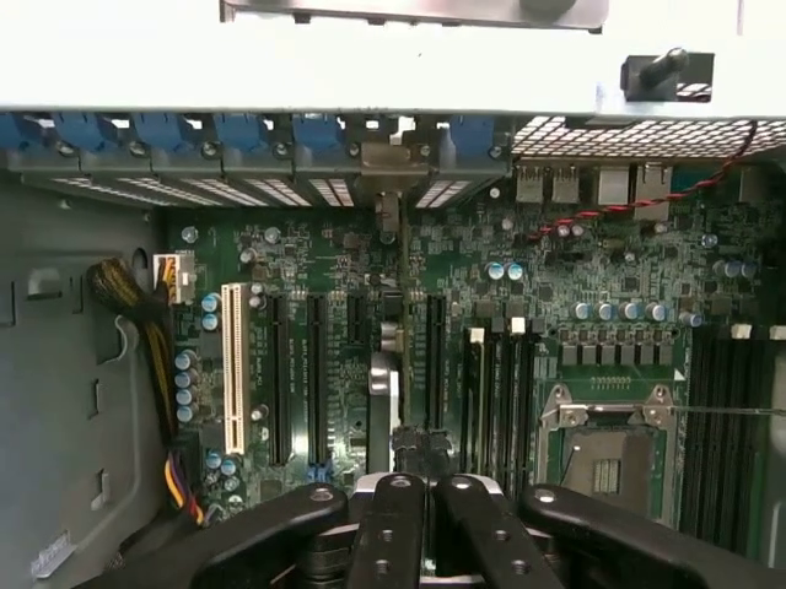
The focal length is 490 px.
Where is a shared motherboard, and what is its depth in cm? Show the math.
Pixel: (356, 342)
Edge pixels: (178, 344), (756, 363)
Apparent size = √((756 - 178)² + (363 - 344)²) = 578 px
Real size ≈ 30.9 cm
Distance from the camera = focal length × real size / apparent size = 490 × 30.9 / 578 = 26.2 cm
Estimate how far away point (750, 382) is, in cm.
26.0
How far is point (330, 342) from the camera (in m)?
0.25
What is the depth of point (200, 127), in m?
0.14
